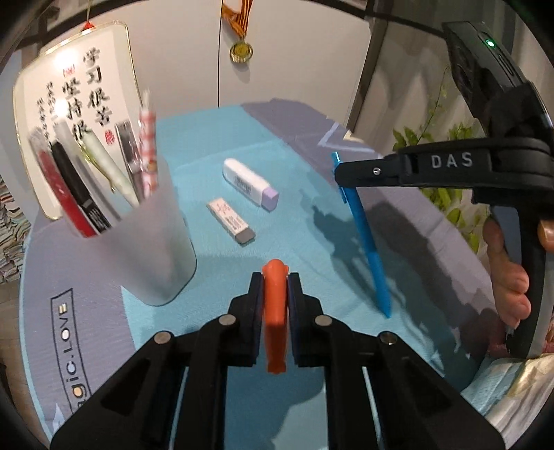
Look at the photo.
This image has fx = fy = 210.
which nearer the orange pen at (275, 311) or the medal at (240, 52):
orange pen
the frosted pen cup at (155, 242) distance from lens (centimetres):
10
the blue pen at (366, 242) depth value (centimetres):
15
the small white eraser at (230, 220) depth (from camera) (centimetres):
19
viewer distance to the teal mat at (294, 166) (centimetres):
27
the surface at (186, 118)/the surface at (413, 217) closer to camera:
surface at (413, 217)
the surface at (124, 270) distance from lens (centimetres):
9
